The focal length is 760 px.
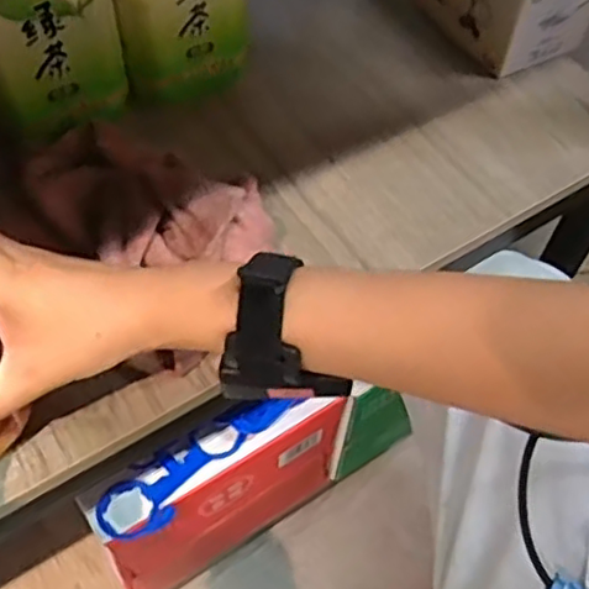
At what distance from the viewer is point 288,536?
82.9 centimetres

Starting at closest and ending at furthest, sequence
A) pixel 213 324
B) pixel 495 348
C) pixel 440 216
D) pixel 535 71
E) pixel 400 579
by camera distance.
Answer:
pixel 495 348 → pixel 213 324 → pixel 440 216 → pixel 535 71 → pixel 400 579

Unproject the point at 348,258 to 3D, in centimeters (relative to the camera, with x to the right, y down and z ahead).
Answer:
(3.7, -2.4, 50.4)

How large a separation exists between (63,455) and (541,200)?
1.188ft

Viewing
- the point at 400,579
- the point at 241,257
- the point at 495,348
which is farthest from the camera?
the point at 400,579

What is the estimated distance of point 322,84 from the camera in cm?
60.0

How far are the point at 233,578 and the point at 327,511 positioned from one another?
0.122 metres

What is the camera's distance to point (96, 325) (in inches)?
13.75

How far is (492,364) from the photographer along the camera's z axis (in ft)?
1.016

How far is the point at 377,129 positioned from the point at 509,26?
0.129m

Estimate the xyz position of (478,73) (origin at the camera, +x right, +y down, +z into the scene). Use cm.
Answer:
(15.3, -18.4, 61.4)

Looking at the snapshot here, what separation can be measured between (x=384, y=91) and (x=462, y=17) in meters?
0.093

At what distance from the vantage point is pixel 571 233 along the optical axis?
67.4cm

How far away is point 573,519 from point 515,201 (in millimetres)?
218

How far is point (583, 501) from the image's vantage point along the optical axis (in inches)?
18.08

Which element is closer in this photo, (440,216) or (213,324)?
(213,324)

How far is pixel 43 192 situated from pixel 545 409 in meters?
0.352

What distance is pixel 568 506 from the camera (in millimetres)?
460

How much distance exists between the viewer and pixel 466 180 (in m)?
0.545

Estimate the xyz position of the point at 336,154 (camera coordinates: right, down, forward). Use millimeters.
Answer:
(31, -104, 557)

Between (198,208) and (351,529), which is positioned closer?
(198,208)

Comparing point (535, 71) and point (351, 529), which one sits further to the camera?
point (351, 529)

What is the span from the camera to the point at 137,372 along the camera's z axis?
452mm
